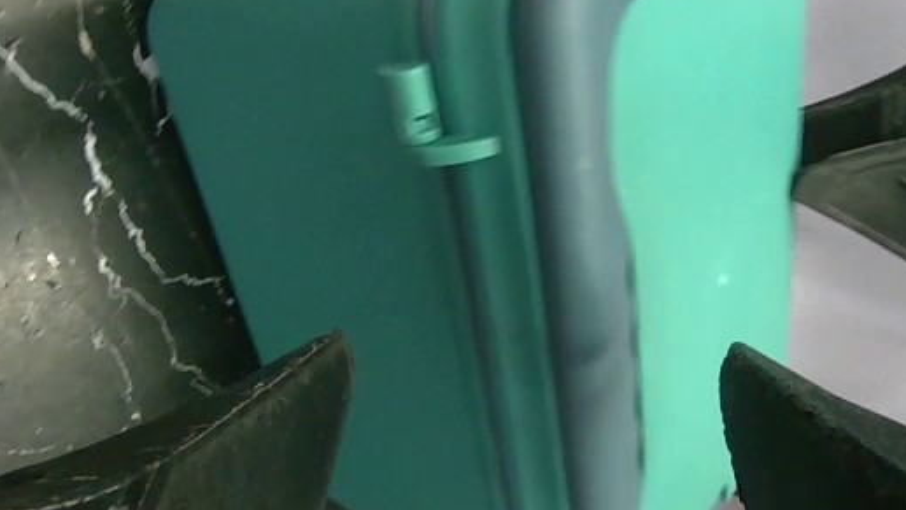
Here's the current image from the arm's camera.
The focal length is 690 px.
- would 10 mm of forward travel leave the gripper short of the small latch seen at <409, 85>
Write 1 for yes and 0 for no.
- 1
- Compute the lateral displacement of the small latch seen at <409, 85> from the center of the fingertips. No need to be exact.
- Left 24 mm.
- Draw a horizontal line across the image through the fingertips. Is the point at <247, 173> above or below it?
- Above.
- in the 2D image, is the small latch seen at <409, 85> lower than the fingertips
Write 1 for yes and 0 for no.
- 0.
